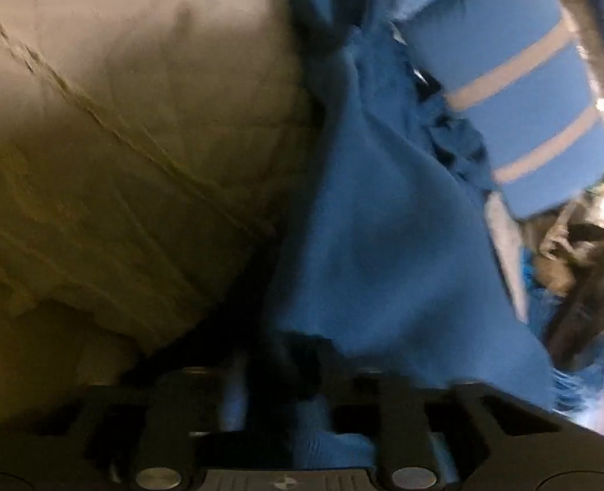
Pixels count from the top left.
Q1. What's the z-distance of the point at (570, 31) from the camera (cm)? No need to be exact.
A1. 65 cm.

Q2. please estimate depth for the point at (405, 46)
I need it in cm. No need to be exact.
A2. It's roughly 68 cm from the lens.

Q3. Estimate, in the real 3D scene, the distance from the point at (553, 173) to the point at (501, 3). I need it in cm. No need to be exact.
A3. 41 cm

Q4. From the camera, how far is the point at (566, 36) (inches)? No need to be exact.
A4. It's about 26 in away.

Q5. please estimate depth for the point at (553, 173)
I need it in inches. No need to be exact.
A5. 33 in, roughly.

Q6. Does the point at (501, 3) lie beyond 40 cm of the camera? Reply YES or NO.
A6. YES.

